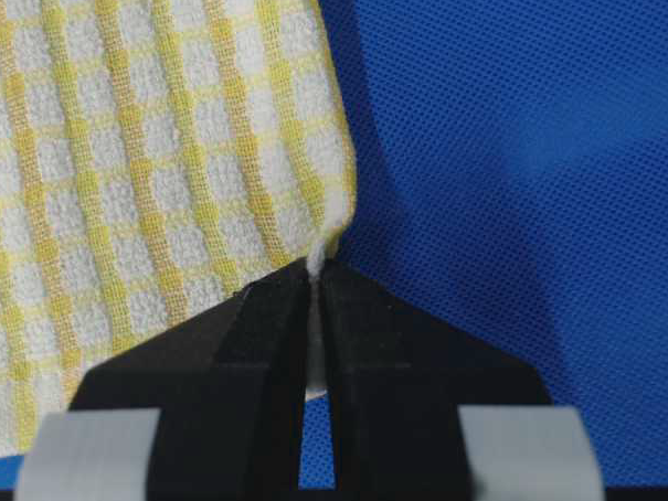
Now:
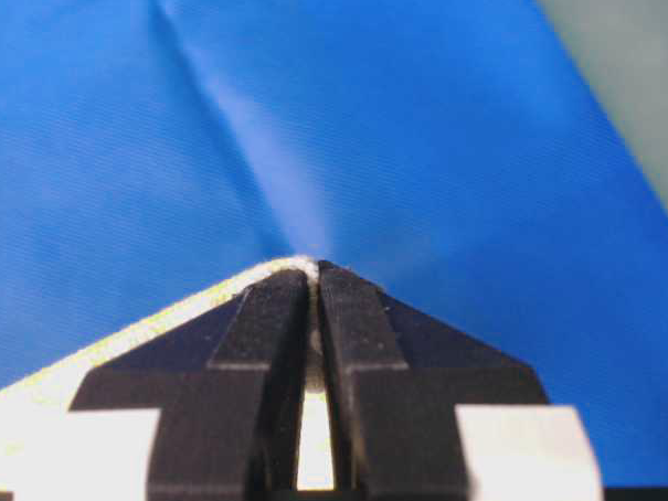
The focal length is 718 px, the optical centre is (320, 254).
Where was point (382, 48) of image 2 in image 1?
out of view
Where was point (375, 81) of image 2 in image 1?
out of view
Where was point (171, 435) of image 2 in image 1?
on the gripper
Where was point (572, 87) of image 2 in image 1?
out of view
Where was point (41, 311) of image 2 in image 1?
out of view
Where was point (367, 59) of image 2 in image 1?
out of view
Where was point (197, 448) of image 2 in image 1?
on the gripper
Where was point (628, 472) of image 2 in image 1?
out of view
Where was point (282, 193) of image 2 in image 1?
out of view
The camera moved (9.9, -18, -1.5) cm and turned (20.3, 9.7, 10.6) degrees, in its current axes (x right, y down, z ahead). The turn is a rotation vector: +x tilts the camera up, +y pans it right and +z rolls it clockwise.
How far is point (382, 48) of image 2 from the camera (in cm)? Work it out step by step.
Same point in image 1: out of view, so can't triangulate
Estimated depth ≈ 26.1 cm
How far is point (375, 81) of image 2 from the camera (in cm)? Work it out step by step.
Same point in image 1: out of view, so can't triangulate
Estimated depth ≈ 25.6 cm
